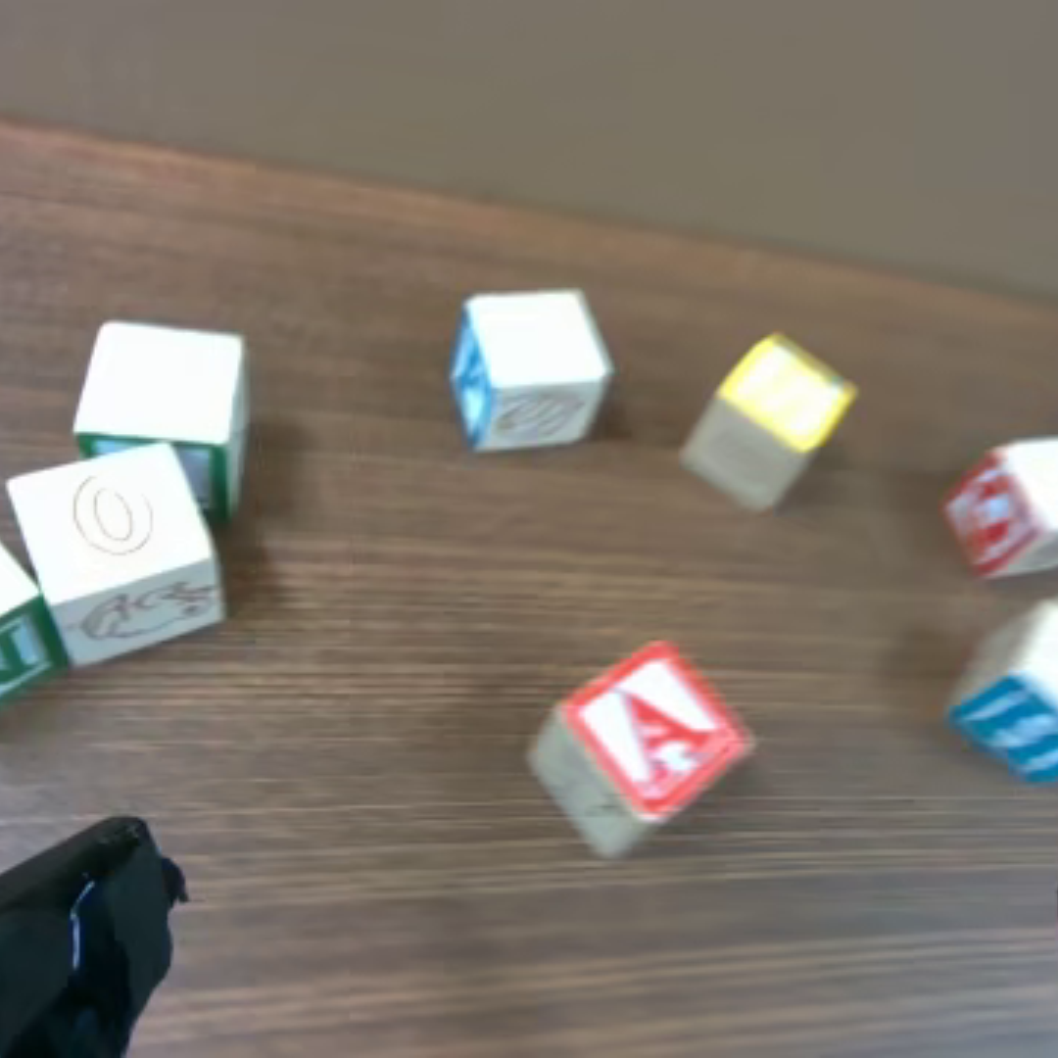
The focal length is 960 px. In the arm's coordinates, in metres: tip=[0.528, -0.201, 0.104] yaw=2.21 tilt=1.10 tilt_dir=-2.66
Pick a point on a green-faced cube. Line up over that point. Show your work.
Green-faced cube: at (119, 545)
Going straight down, the gripper lands at: (458, 1032)
Error right in the image ≈ -0.079 m
Error up in the image ≈ 0.077 m
Image right, in the arm's axes = (cos(yaw), sin(yaw)) = (cos(2.21), sin(2.21)) = (-0.597, 0.803)
Image up, in the arm's axes = (-sin(yaw), cos(yaw)) = (-0.803, -0.597)
Move = error right × image right + error up × image up = -0.079 × (-0.597, 0.803) + 0.077 × (-0.803, -0.597) = (-0.015, -0.109) m
New position = tip + move = (0.528, -0.201) + (-0.015, -0.109) = (0.513, -0.310) m
Length of the move = √((-0.015)² + (-0.109)²) = 0.110 m
Lined up before moving (within 0.02 m)? 0.110 ≥ 0.02, so no
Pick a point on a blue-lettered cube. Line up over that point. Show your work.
Blue-lettered cube: at (1047, 703)
Going straight down, the gripper lands at: (458, 1032)
Error right in the image ≈ 0.133 m
Error up in the image ≈ 0.075 m
Image right, in the arm's axes = (cos(yaw), sin(yaw)) = (cos(2.21), sin(2.21)) = (-0.597, 0.803)
Image up, in the arm's axes = (-sin(yaw), cos(yaw)) = (-0.803, -0.597)
Move = error right × image right + error up × image up = 0.133 × (-0.597, 0.803) + 0.075 × (-0.803, -0.597) = (-0.140, 0.062) m
New position = tip + move = (0.528, -0.201) + (-0.140, 0.062) = (0.388, -0.139) m
Length of the move = √((-0.140)² + 0.062²) = 0.153 m
Lined up before moving (within 0.02 m)? 0.153 ≥ 0.02, so no
